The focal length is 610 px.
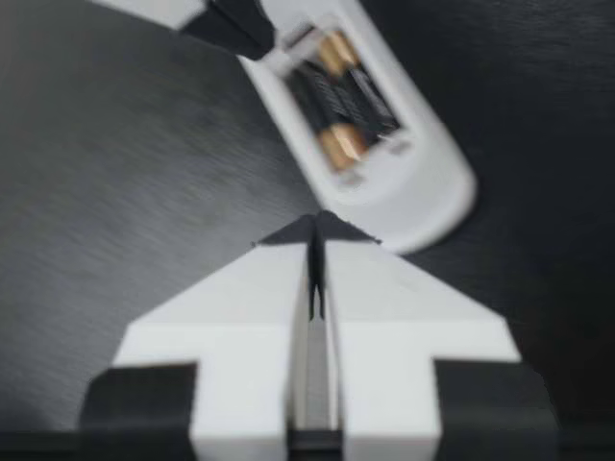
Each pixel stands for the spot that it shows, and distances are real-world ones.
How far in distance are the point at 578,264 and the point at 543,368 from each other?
1.46 inches

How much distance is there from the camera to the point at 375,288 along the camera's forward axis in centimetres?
7.8

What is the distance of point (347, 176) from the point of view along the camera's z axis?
0.22 metres

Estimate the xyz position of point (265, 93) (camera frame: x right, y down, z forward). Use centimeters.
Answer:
(-1.7, -6.2, 26.1)

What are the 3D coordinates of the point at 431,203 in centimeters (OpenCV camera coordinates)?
(4.4, -1.3, 21.4)

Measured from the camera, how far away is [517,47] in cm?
21.9

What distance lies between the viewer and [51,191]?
1.052ft

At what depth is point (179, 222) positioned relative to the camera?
282 mm

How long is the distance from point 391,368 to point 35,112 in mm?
323

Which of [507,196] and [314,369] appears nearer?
[507,196]

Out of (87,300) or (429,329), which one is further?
(87,300)

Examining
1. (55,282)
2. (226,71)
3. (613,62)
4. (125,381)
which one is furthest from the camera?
(55,282)

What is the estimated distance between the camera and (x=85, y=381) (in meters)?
0.30

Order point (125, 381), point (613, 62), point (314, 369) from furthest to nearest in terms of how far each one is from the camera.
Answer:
point (314, 369) → point (613, 62) → point (125, 381)

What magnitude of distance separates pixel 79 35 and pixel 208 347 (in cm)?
30.4

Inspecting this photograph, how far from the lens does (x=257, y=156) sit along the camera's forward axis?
0.27 metres

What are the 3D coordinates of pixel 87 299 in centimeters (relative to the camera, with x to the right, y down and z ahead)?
(-10.7, 3.0, 30.3)

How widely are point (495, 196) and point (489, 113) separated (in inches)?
1.20

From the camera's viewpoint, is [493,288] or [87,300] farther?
[87,300]

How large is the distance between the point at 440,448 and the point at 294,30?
0.20m

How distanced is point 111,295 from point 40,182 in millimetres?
80

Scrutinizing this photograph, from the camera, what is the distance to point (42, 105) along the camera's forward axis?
330mm

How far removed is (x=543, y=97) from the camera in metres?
0.21
